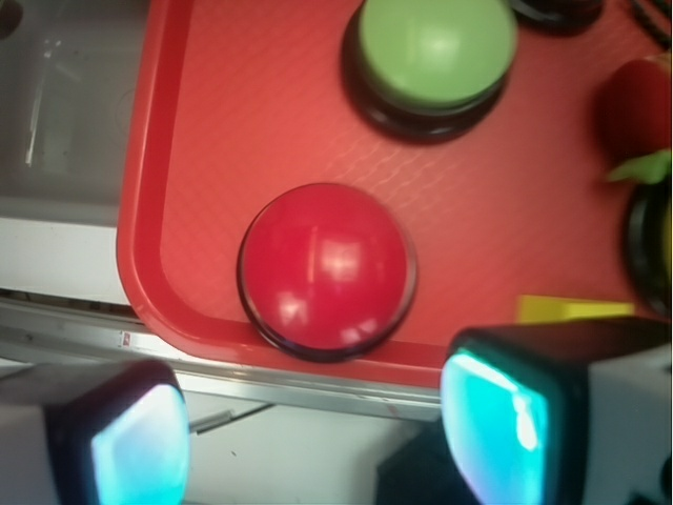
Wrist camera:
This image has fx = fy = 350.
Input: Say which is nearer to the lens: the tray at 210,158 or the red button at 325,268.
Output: In the depth comparison of the tray at 210,158 and the red button at 325,268, the closer one is the red button.
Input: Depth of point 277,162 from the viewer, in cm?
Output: The distance from the camera to point 277,162 is 18.1 cm.
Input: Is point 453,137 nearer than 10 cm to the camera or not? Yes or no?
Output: no
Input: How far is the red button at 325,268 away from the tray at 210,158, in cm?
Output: Taking depth into account, the red button at 325,268 and the tray at 210,158 are 9.2 cm apart.
